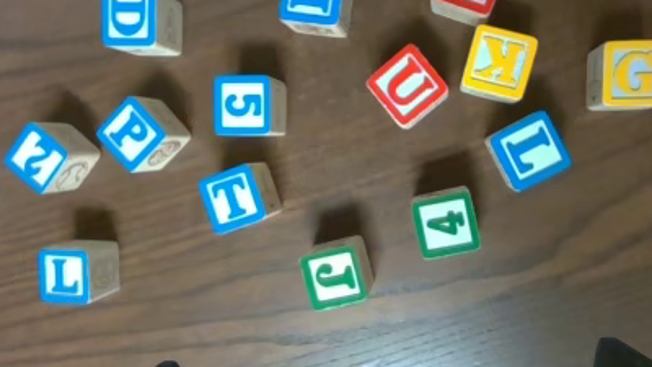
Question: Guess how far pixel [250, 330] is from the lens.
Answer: roughly 317 millimetres

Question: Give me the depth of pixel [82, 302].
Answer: roughly 305 millimetres

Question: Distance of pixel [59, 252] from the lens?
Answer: roughly 306 millimetres

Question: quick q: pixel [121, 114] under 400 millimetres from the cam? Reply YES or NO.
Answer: YES

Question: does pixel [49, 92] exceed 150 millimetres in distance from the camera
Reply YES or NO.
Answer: YES

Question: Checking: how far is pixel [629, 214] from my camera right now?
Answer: roughly 266 millimetres

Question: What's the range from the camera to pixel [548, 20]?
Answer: roughly 270 millimetres

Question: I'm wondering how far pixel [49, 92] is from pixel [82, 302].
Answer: roughly 128 millimetres

